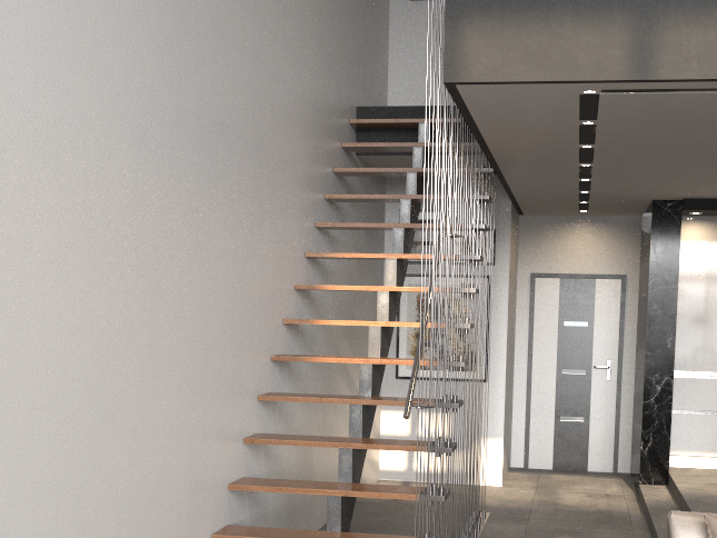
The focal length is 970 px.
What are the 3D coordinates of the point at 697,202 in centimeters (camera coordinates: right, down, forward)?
(291, -57, 835)

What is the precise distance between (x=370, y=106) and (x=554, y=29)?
14.0ft

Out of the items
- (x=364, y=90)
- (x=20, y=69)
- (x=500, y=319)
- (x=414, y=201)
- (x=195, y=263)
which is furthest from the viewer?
(x=500, y=319)

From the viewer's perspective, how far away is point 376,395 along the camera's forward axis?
19.3ft

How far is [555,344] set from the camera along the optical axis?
10030mm

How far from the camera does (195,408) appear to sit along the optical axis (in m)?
4.75

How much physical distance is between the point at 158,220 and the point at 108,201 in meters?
0.46

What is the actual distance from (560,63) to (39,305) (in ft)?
8.06

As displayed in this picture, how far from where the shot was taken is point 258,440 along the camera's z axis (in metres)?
5.40

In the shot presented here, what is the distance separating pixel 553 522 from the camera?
24.0 ft

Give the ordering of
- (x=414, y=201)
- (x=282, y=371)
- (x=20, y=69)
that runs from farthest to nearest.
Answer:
(x=414, y=201), (x=282, y=371), (x=20, y=69)

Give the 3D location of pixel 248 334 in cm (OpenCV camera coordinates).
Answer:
(-62, 37, 552)

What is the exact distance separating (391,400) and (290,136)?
73.8 inches

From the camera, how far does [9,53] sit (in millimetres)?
3306

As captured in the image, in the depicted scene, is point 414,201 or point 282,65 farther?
point 414,201

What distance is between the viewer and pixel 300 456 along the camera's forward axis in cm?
655

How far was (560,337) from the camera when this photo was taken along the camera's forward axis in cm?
1002

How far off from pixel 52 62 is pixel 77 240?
616 millimetres

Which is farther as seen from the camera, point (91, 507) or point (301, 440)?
point (301, 440)

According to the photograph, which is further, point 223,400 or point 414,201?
point 414,201

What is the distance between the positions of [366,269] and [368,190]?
2.22 ft

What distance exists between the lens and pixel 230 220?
5257 mm

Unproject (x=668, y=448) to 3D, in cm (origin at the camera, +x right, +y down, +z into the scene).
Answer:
(276, 158, 840)
